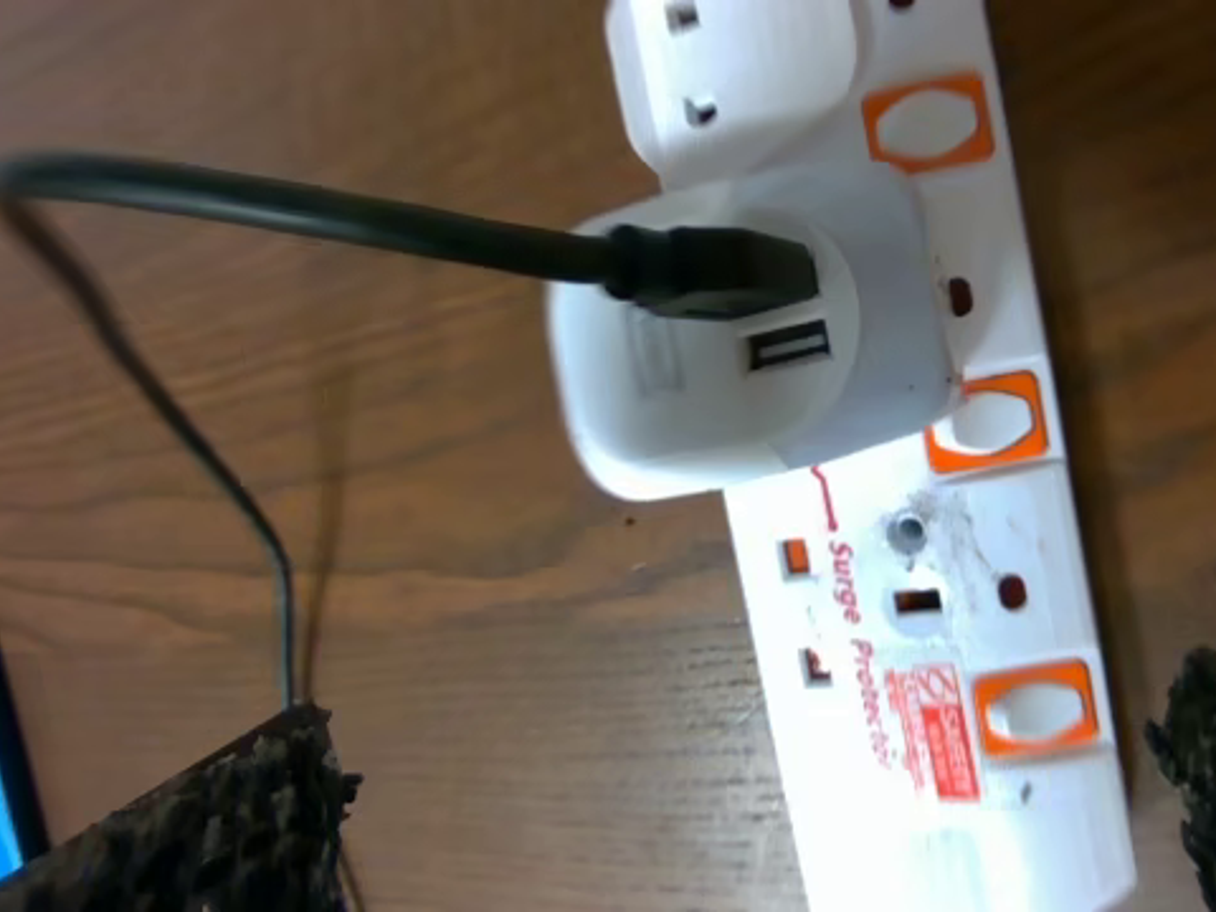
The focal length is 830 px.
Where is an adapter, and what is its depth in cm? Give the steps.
Position in the image: (708, 404)
Opposite edges: (556, 372), (936, 284)
Size in pixels = √((936 - 556)² + (372 - 284)²) = 390 px
Real size ≈ 6.6 cm
Distance = focal length · real size / size in pixels = 830 · 6.6 / 390 = 14.0 cm
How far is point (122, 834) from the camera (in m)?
0.067
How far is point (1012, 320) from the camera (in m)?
0.148
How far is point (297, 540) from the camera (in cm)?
25.4
